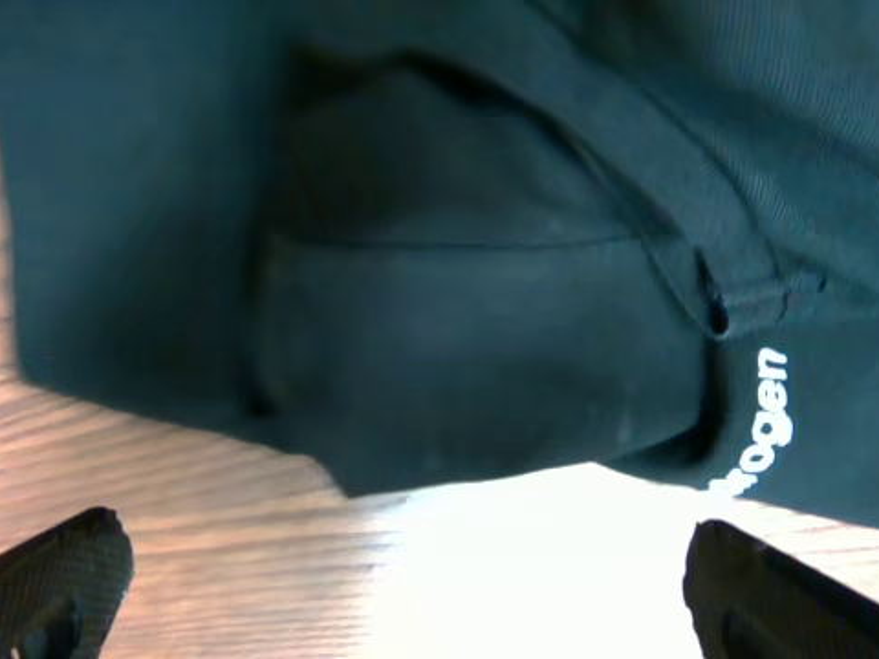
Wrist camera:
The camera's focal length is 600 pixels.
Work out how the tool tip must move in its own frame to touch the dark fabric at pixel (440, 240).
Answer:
right 0.4 inches, up 0.9 inches, forward 3.5 inches
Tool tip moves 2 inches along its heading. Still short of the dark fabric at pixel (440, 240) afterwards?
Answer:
yes
